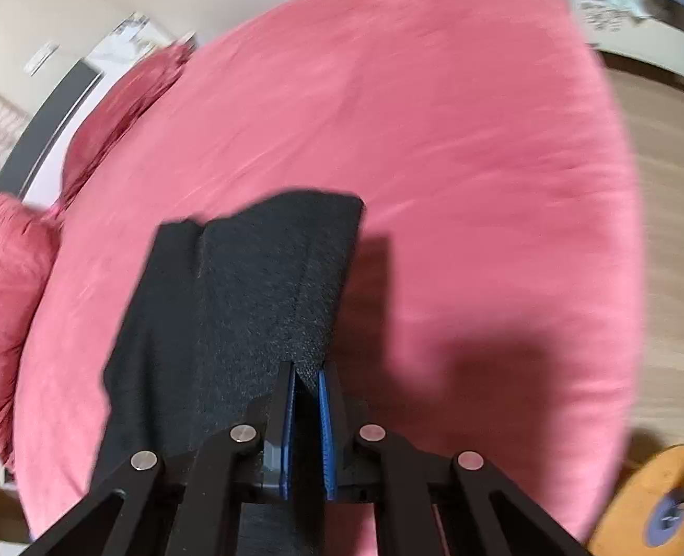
- What distance separates the surface at 418,443 from the camera (millimeters)? Roughly is fine.
= 162
- Is the gap between the camera and the surface at 412,102 smaller than 700mm? Write 1 for yes and 0 for no.
= 1
- What's the depth of the surface at 395,207 in this frame (millimeters)? Roughly is fine.
= 229
- Is the surface at 321,256 at a shallower depth than the surface at 313,169? Write 1 for yes and 0 for no.
= 1
- Which one is less deep in the scene, the surface at 74,280 or the surface at 500,405?
= surface at 500,405
- What is the direct line distance between the surface at 313,169 and the surface at 74,280 (millimeters)? Roughly is fine.
= 563
